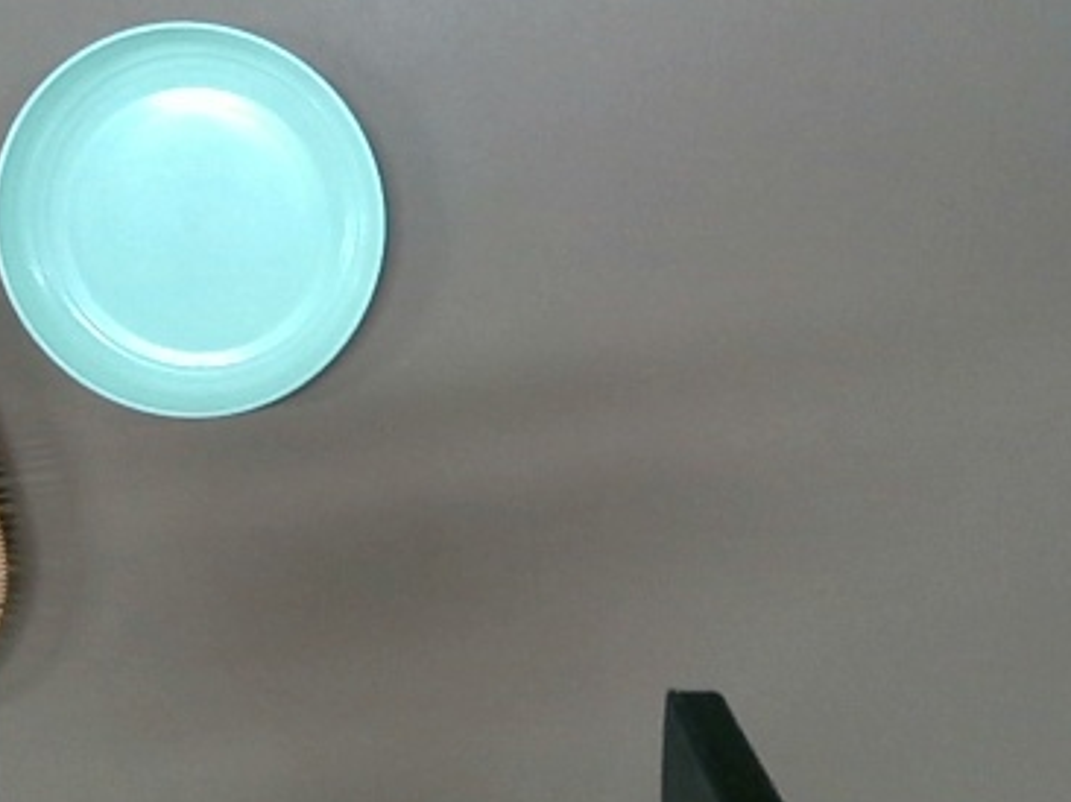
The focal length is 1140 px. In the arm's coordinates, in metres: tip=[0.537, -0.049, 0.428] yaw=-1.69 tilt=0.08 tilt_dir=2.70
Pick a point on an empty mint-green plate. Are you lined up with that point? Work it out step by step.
Empty mint-green plate: pixel (191, 218)
Spot straight below the gripper: (405, 270)
Error right in the picture ~ -0.109 m
Error up in the picture ~ 0.029 m
Picture right, in the arm's axes = (cos(yaw), sin(yaw)) = (cos(-1.69), sin(-1.69)) = (-0.119, -0.993)
Picture up, in the arm's axes = (-sin(yaw), cos(yaw)) = (0.993, -0.119)
Move = error right * picture right + error up * picture up = -0.109 * (-0.119, -0.993) + 0.029 * (0.993, -0.119) = (0.042, 0.105) m
New position = tip + move = (0.537, -0.049) + (0.042, 0.105) = (0.579, 0.056) m
Length of the move = sqrt(0.042**2 + 0.105**2) = 0.113 m
Lined up (within 0.02 m)? 0.113 >= 0.02, so no
